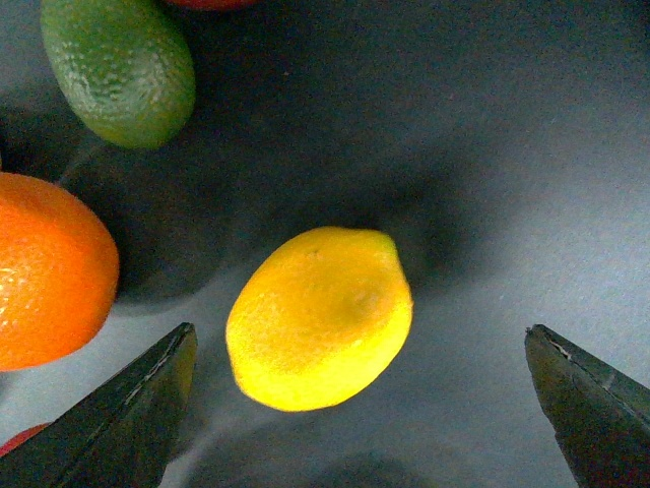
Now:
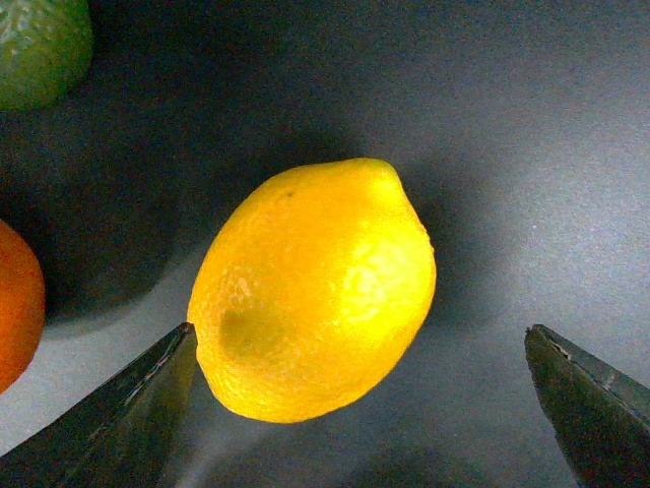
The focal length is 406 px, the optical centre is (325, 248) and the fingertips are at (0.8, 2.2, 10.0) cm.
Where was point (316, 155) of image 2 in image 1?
[343, 214]
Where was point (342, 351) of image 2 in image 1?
[333, 365]
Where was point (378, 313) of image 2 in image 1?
[362, 343]
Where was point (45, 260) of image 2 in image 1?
[122, 252]
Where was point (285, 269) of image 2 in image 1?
[303, 303]
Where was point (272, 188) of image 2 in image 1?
[305, 243]
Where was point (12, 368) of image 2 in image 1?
[86, 333]
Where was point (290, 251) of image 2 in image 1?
[309, 291]
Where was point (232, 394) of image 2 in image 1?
[249, 382]
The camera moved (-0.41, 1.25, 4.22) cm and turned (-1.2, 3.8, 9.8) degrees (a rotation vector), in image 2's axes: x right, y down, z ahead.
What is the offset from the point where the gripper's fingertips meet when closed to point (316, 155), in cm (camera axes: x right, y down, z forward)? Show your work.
Match in image 1: (343, 214)
Lens distortion: small
Corrected for the turn = (343, 214) rotated by (1.2, -3.8, -9.8) degrees = (309, 205)
Disparity in y = 205 − 155 = 50 px
Pixels from centre = 205 − 248 = -43 px
Depth = (focal length × move down − pixels from centre × move ahead) / disparity = (406 × 1.25 − (-43) × 4.22) / 50 = (507.5 − (-181.46)) / 50 = 688.96 / 50 = 13.8 cm
Right of the camera = (x − centre x) × depth / focal length = (316 − 325) × 13.8 / 406 = -0.3 cm
Down from the camera = (y − centre y) × depth / focal length = (155 − 248) × 13.8 / 406 = -3.2 cm
Offset = (right, down, depth) − fingertips = (-0.3, -3.2, 13.8) − (0.8, 2.2, 10.0) = (-1.1, -5.4, 3.8) cm
If I closed now, would that point be between the fingertips? no
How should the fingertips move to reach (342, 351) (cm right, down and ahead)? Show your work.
Match in image 1: (333, 365)
Lens distortion: small
Corrected for the turn = (333, 365) rotated by (1.2, -3.8, -9.8) degrees = (325, 355)
Disparity in x = 325 − 342 = -17 px
Pixels from centre = 325 − 325 = 0 px
Depth = (focal length × move right − pixels from centre × move ahead) / disparity = (406 × (-0.41) − 0 × 4.22) / (-17) = (-166.46 − 0) / (-17) = -166.46 / (-17) = 9.8 cm
Right of the camera = (x − centre x) × depth / focal length = (342 − 325) × 9.8 / 406 = 0.4 cm
Down from the camera = (y − centre y) × depth / focal length = (351 − 248) × 9.8 / 406 = 2.5 cm
Offset = (right, down, depth) − fingertips = (0.4, 2.5, 9.8) − (0.8, 2.2, 10.0) = (-0.4, 0.3, -0.2) cm
If I closed now, would that point be between the fingertips? yes
